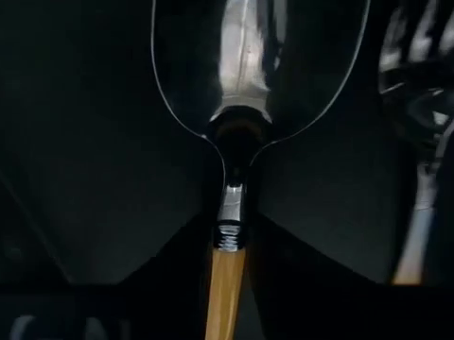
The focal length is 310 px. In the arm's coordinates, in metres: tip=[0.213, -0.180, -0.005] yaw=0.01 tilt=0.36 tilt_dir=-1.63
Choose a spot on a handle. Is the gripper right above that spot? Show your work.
Handle: at (227, 260)
Spot straight below the gripper: (231, 226)
Offset right in the picture ≈ -0.002 m
Offset up in the picture ≈ -0.002 m
Picture right, in the arm's axes = (cos(yaw), sin(yaw)) = (cos(0.01), sin(0.01)) = (1.000, 0.010)
Picture up, in the arm's axes = (-sin(yaw), cos(yaw)) = (-0.010, 1.000)
Move = offset right × picture right + offset up × picture up = -0.002 × (1.000, 0.010) + (-0.002) × (-0.010, 1.000) = (-0.002, -0.002) m
New position = tip + move = (0.213, -0.180) + (-0.002, -0.002) = (0.211, -0.182) m
Length of the move = √((-0.002)² + (-0.002)²) = 0.003 m
Lined up (within 0.02 m)? 0.003 < 0.02, so yes
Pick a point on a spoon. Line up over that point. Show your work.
Spoon: at (253, 57)
Spot straight below the gripper: (231, 226)
Offset right in the picture ≈ 0.002 m
Offset up in the picture ≈ 0.059 m
Picture right, in the arm's axes = (cos(yaw), sin(yaw)) = (cos(0.01), sin(0.01)) = (1.000, 0.010)
Picture up, in the arm's axes = (-sin(yaw), cos(yaw)) = (-0.010, 1.000)
Move = offset right × picture right + offset up × picture up = 0.002 × (1.000, 0.010) + 0.059 × (-0.010, 1.000) = (0.001, 0.059) m
New position = tip + move = (0.213, -0.180) + (0.001, 0.059) = (0.214, -0.121) m
Length of the move = √(0.001² + 0.059²) = 0.059 m
Lined up before the move (within 0.02 m)? 0.059 ≥ 0.02, so no
